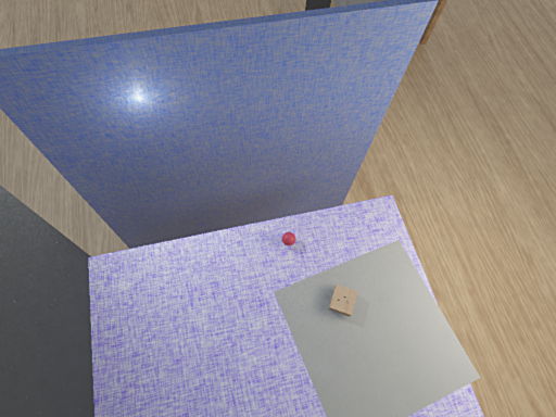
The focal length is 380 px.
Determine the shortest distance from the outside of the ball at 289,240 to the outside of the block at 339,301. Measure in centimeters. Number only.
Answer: 17
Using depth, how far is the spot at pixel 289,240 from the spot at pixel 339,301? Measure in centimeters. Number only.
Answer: 22
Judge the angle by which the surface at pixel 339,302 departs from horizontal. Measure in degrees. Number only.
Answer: 1
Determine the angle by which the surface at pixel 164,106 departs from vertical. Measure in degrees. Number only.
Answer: 0
